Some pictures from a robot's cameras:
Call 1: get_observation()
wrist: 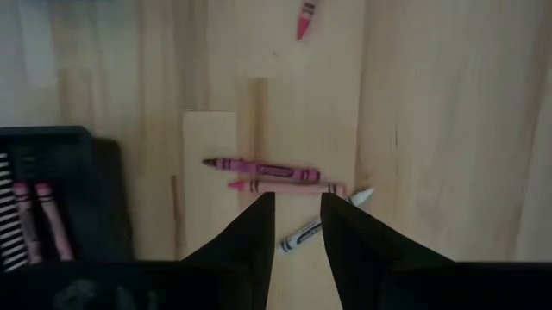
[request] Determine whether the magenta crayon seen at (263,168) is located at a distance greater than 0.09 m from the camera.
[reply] yes
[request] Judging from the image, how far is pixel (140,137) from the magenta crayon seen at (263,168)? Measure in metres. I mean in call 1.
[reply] around 0.100 m
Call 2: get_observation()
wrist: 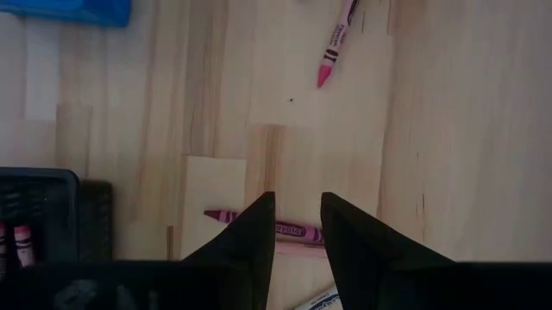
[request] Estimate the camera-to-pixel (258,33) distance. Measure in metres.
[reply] around 0.189 m
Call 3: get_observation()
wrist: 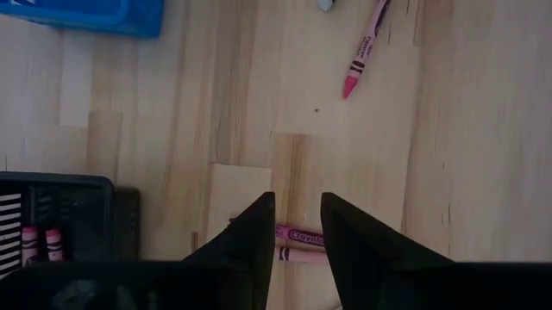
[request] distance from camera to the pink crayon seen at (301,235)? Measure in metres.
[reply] around 0.192 m
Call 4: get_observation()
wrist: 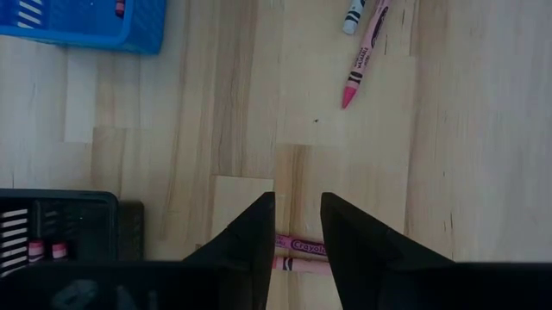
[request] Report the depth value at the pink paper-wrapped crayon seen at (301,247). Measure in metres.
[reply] around 0.193 m
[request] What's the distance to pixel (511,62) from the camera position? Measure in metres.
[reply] around 0.185 m
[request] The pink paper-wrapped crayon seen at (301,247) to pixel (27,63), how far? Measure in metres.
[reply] around 0.247 m
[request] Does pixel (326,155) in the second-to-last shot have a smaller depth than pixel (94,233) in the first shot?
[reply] yes
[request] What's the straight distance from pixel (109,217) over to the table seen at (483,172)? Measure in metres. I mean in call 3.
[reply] around 0.233 m
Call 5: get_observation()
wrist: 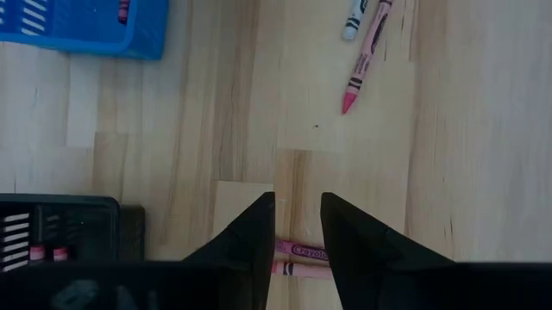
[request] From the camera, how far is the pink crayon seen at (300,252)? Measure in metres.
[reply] around 0.192 m
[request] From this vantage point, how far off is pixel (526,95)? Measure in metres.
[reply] around 0.186 m
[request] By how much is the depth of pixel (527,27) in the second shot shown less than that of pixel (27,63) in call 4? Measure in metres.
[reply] 0.028 m
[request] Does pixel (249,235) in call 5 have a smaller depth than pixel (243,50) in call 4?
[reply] yes
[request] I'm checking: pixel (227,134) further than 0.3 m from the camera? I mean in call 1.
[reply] no
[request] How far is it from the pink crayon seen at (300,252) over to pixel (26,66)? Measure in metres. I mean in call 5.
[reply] around 0.251 m
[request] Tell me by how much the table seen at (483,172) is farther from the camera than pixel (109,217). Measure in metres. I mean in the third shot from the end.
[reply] around 0.038 m
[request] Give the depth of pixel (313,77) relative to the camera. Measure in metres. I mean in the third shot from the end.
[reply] around 0.192 m
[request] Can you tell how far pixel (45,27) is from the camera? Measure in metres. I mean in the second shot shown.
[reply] around 0.193 m
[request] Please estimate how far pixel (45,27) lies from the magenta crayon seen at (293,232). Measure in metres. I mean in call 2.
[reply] around 0.224 m
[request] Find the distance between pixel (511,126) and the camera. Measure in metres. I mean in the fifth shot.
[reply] around 0.187 m
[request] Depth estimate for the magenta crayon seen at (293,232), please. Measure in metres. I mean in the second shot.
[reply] around 0.191 m
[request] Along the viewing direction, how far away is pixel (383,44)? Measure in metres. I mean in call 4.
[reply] around 0.191 m
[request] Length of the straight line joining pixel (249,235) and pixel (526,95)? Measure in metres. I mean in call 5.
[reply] around 0.219 m
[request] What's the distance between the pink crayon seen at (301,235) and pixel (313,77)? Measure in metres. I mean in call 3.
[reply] around 0.109 m
